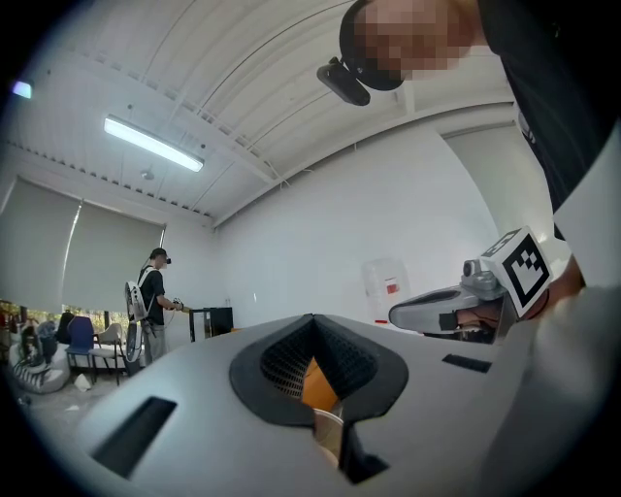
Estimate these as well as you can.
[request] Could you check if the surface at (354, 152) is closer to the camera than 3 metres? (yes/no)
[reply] Yes
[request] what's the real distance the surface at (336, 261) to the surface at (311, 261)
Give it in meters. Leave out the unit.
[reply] 0.30
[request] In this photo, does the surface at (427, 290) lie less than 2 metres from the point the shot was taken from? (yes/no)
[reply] Yes
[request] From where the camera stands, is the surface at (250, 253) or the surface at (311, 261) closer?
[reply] surface at (311, 261)
